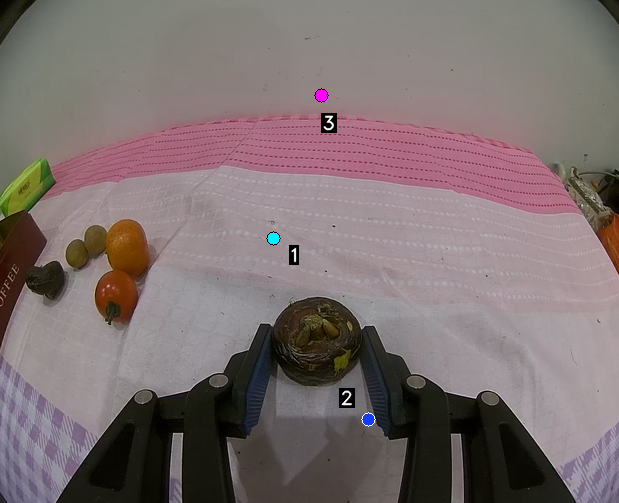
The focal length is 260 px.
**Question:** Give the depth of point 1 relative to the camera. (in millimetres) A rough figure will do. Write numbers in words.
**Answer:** one hundred seventy millimetres

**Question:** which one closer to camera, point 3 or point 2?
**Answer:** point 2

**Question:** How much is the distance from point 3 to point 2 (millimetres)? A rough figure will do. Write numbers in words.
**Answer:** three hundred fifty-nine millimetres

